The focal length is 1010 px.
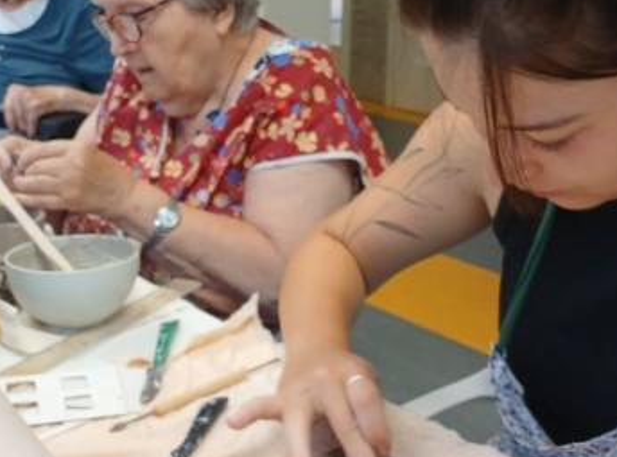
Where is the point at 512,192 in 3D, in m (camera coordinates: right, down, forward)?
(0.21, -0.04, 1.05)

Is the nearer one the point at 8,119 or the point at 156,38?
the point at 156,38

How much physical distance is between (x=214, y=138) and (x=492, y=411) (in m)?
1.37

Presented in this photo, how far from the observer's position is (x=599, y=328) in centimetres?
101

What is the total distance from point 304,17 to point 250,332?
253 centimetres

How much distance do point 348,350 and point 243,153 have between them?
587 mm

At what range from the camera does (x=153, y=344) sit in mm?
1102

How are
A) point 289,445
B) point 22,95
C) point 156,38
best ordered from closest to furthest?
point 289,445 < point 156,38 < point 22,95

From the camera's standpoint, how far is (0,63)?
102 inches

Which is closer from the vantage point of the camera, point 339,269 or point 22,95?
point 339,269

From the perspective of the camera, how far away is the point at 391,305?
3.43 metres

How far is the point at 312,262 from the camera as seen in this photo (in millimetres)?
1183

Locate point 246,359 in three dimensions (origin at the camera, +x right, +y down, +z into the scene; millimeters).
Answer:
(-66, 136, 1074)

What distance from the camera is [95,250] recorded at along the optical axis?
1.25 meters

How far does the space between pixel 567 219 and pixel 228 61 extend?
29.4 inches

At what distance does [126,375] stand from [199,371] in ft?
0.25

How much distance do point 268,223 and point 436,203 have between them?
0.35 meters

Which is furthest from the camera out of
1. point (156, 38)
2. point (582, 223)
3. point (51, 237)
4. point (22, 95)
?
point (22, 95)

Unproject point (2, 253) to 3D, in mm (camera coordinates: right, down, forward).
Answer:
(-392, 33, 1279)

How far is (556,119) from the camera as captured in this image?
2.59 feet

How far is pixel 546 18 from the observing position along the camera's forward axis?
0.74 metres

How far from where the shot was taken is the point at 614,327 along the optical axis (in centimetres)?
100
